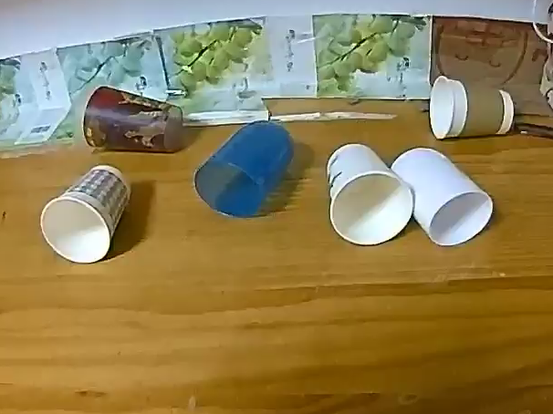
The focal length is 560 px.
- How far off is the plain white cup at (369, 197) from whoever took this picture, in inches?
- 19.1 in, roughly.
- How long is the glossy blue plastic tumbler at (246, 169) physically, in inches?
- Around 4.3 in long.
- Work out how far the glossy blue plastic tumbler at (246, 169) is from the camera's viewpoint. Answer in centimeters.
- The depth is 51.3 cm.
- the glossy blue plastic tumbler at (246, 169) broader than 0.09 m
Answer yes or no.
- No.
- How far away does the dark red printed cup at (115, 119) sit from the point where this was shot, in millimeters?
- Its depth is about 608 mm.
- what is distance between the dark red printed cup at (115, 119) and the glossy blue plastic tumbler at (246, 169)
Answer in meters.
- Approximately 0.206 m.
